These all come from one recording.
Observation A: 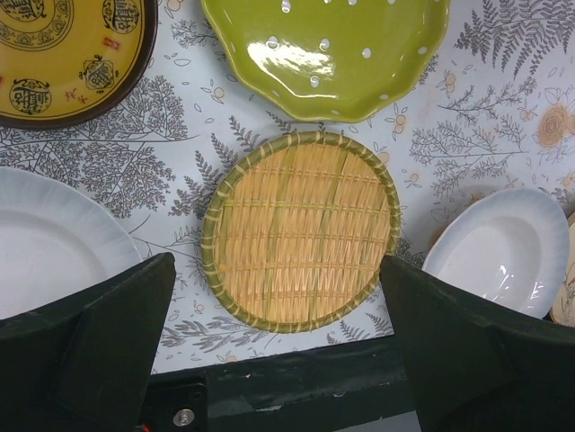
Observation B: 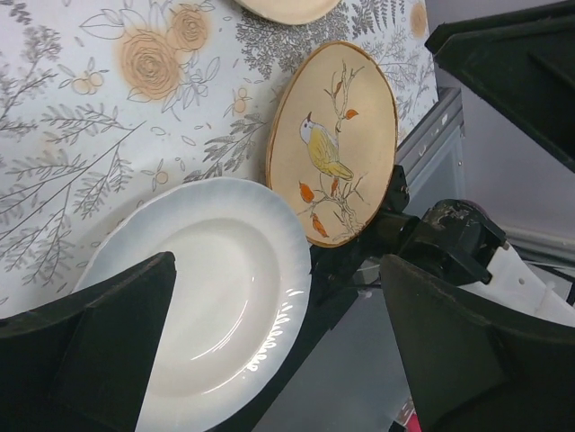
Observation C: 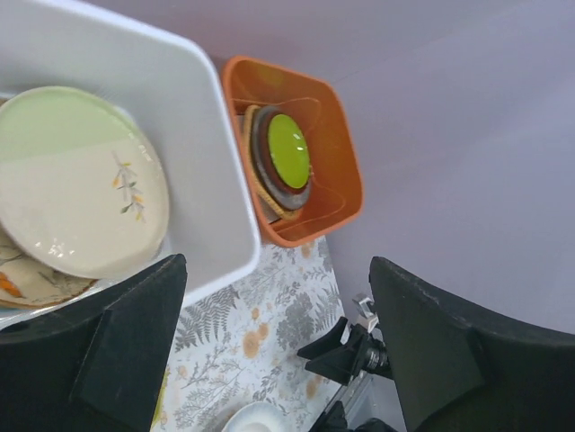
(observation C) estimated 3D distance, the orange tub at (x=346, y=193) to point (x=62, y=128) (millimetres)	542
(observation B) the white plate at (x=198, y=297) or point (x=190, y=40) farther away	white plate at (x=198, y=297)
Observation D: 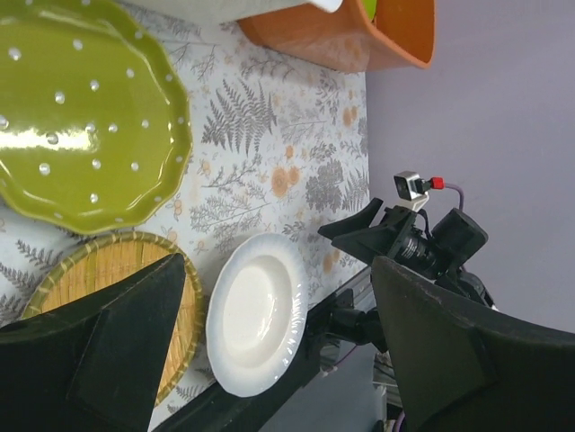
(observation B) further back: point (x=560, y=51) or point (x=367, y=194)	point (x=367, y=194)
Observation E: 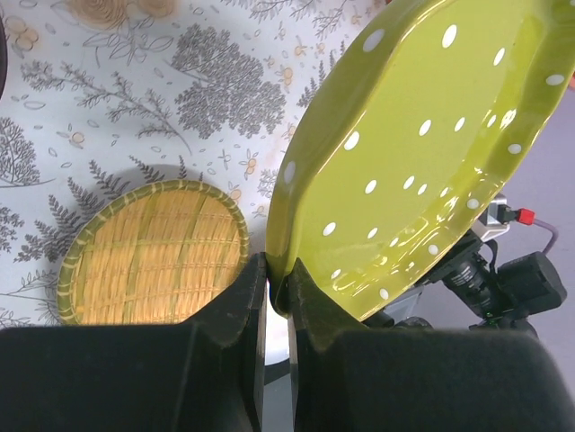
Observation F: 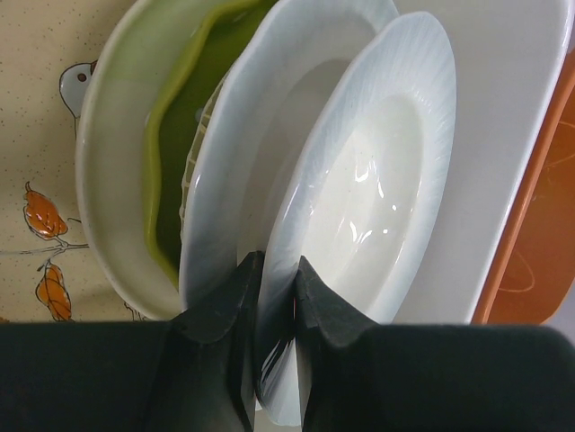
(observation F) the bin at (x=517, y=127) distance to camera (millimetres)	217
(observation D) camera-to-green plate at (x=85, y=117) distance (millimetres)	294
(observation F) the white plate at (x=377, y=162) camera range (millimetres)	176
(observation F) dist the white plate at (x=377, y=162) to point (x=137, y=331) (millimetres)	161
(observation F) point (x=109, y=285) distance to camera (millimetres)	192
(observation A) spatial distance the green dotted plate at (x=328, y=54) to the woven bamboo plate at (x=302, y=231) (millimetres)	143
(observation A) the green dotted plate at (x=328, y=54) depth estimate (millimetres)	268
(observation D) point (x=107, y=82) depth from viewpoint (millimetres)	306
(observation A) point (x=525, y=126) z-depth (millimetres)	364
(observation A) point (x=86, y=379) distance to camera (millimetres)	83
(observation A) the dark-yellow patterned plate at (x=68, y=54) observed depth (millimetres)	220
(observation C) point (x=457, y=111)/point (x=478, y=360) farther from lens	point (x=457, y=111)
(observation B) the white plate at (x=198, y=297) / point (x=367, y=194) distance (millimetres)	233
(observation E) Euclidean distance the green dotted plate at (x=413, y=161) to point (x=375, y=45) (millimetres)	81
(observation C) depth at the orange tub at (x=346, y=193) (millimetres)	759
